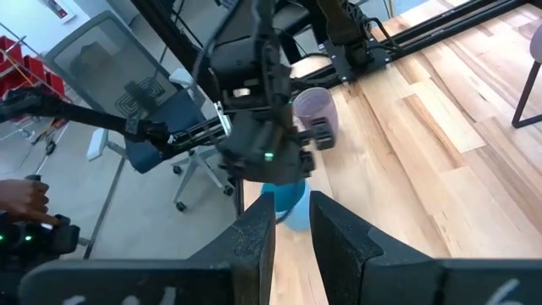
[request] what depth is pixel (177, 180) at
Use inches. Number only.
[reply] 84.2
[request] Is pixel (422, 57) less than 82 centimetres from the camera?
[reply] yes
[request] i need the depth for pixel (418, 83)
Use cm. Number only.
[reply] 60.5
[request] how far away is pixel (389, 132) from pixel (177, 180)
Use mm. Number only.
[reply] 1862
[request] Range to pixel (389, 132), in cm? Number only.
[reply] 56.3
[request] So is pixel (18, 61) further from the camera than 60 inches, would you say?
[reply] yes
